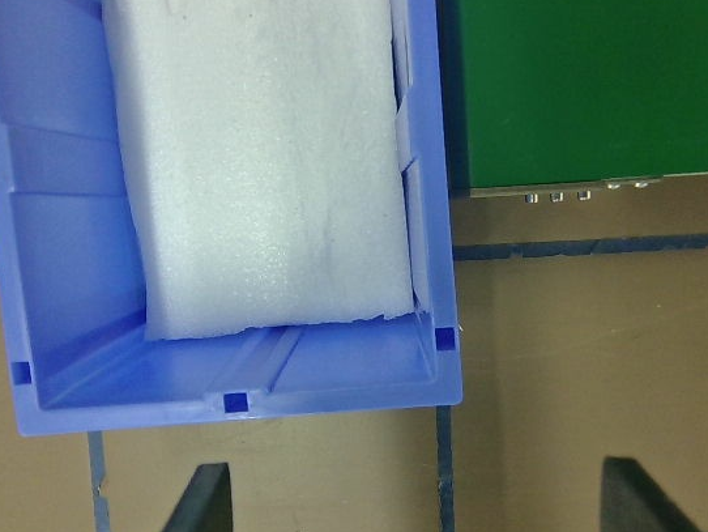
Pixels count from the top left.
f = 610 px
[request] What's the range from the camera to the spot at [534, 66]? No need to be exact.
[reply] The depth is 32 centimeters.
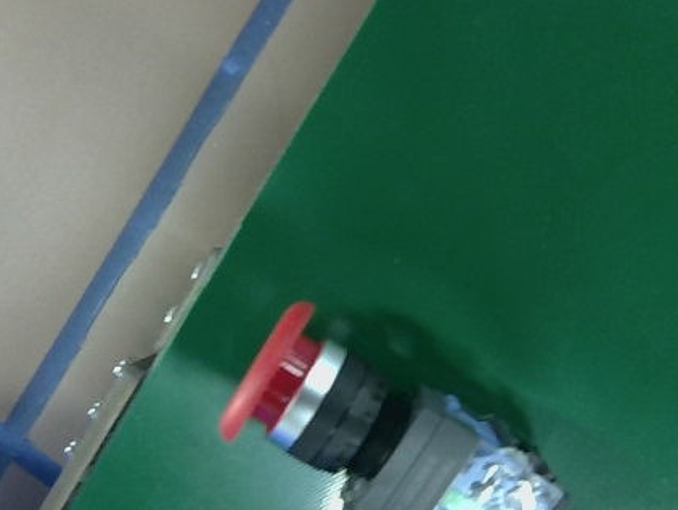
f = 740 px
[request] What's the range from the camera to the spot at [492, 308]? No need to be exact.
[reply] The depth is 19 centimeters.
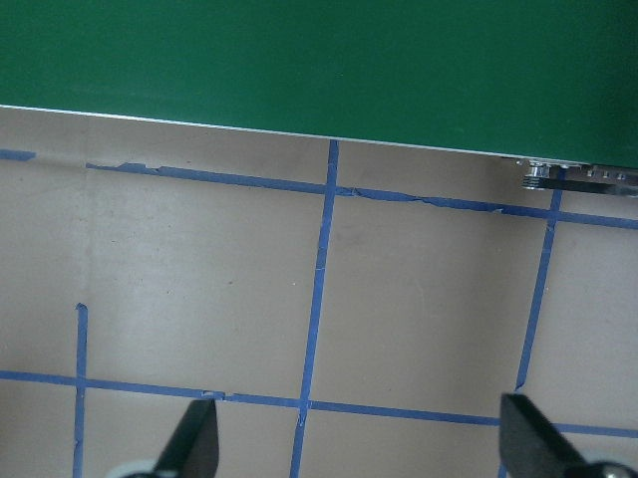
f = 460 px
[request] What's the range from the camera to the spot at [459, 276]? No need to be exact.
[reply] The depth is 50 centimeters.
